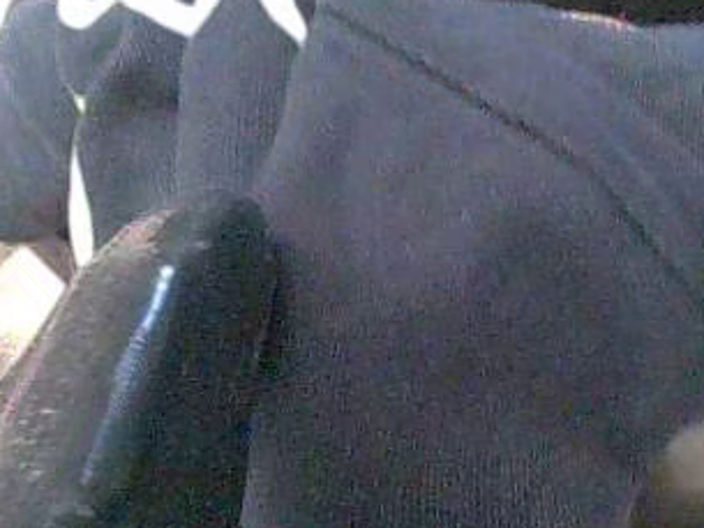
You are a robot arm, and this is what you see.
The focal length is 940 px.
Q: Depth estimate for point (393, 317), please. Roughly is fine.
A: 10 cm.
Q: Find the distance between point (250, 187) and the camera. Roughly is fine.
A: 12 cm.
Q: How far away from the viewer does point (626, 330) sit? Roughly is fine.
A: 10 cm.
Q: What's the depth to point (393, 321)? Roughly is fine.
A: 10 cm.
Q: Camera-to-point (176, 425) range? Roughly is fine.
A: 7 cm.
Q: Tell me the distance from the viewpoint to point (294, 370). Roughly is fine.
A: 10 cm.
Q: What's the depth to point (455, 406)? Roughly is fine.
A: 10 cm.
